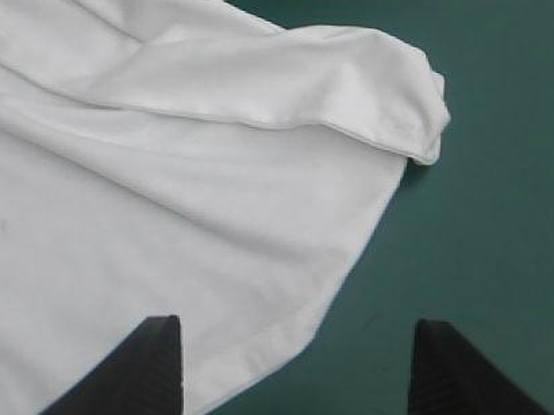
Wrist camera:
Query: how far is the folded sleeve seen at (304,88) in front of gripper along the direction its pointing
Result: 0.272 metres or so.
